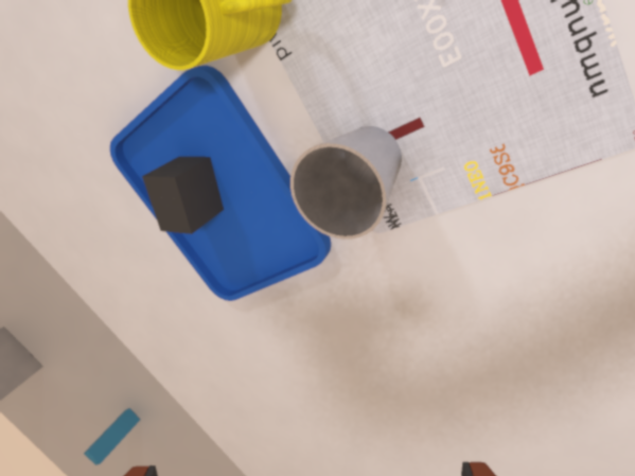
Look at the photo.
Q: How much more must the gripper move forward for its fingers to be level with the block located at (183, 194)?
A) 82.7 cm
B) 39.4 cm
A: B
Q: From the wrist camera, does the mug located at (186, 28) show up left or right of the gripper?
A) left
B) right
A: A
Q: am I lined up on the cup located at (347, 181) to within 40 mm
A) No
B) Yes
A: B
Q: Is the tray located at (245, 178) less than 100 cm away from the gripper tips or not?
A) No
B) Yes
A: B
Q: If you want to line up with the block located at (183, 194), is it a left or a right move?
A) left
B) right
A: A
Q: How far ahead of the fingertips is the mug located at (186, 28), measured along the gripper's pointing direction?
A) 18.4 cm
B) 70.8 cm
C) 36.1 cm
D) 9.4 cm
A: C
